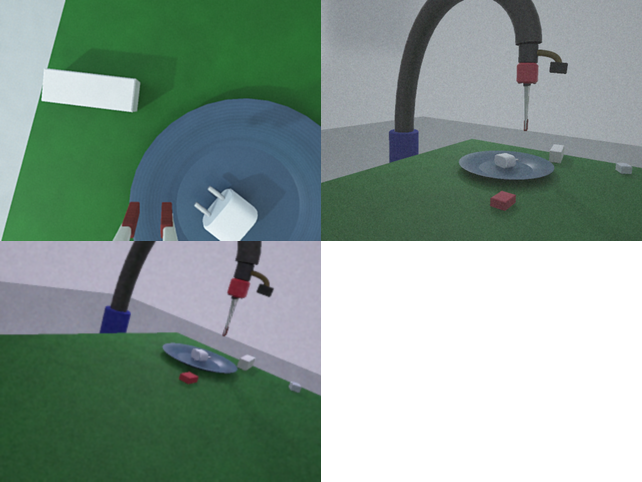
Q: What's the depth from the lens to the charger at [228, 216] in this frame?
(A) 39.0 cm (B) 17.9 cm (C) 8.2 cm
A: B
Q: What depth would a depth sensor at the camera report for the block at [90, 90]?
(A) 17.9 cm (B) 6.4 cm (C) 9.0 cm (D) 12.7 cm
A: A
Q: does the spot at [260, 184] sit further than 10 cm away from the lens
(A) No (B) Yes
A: B
